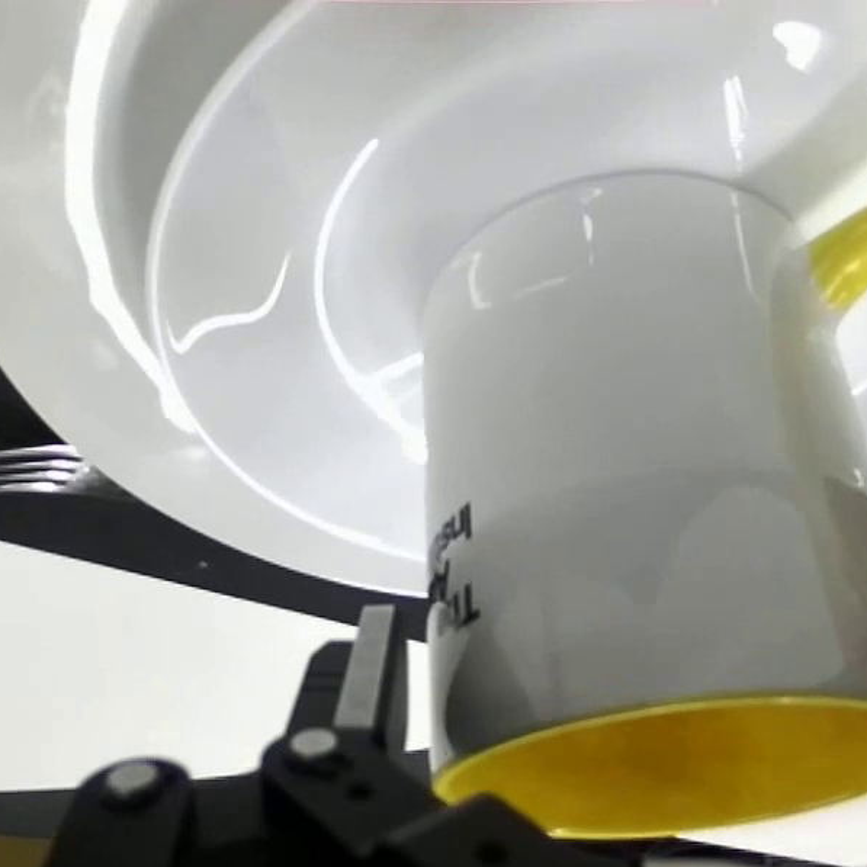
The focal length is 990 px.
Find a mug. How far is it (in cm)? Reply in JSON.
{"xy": [690, 641], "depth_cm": 13.6}
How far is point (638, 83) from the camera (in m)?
0.159
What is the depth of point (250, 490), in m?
0.235
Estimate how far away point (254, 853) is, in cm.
11.2
